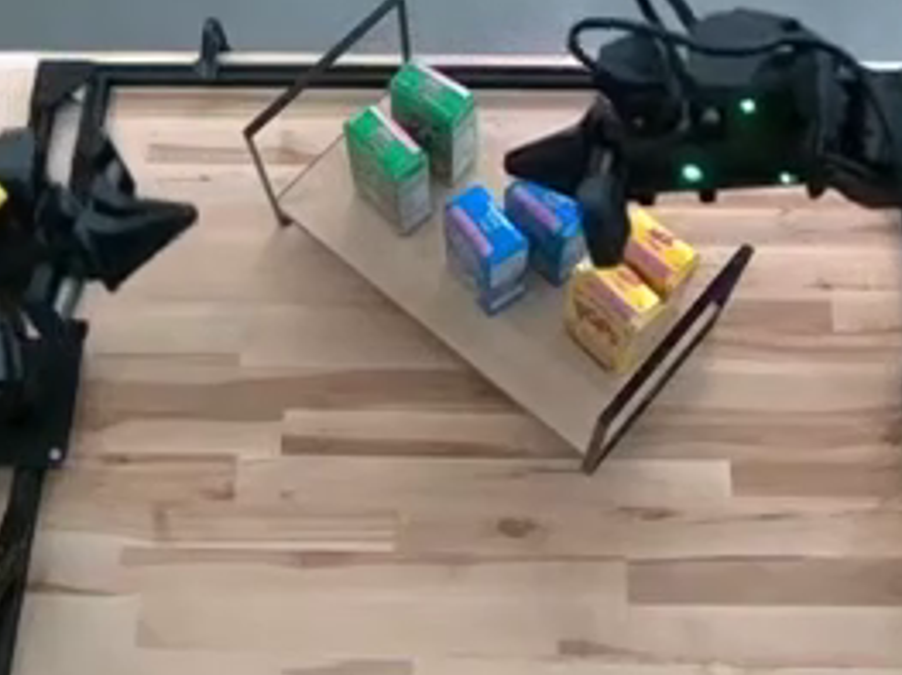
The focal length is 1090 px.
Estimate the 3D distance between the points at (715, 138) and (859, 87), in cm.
9.3
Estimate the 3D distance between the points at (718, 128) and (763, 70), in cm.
8.2
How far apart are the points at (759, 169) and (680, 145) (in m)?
0.052
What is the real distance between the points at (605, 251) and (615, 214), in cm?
2.9
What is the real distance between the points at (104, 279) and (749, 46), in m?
0.452
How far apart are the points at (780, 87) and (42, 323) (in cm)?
47.7
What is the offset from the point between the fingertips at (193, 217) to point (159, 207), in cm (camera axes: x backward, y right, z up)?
-0.1, -2.4, 0.7
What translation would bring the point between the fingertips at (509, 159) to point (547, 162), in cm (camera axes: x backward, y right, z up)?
2.5, 2.5, -0.4
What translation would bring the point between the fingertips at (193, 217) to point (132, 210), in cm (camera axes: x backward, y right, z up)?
-0.2, -4.4, 0.5
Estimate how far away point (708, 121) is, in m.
0.700
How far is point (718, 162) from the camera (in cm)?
69.8
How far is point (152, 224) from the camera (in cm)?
75.1
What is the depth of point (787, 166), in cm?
68.5
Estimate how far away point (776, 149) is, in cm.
68.2
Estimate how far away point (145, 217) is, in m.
0.756
